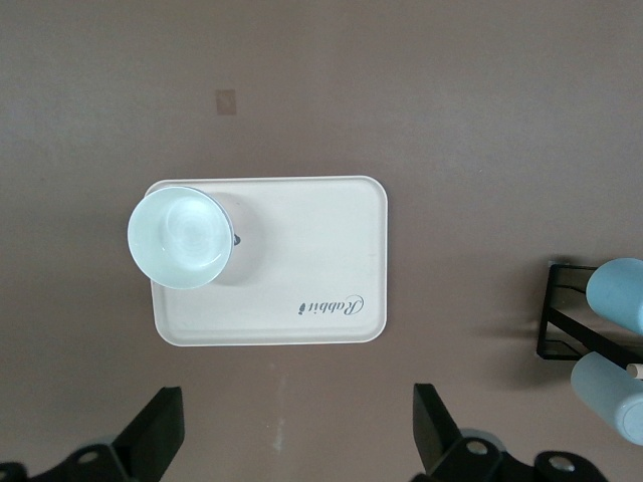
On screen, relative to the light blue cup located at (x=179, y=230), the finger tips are lower.
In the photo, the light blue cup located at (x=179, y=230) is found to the left of the gripper.
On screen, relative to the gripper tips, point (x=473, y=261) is higher.
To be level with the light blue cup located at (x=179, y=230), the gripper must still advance 31.9 centimetres.
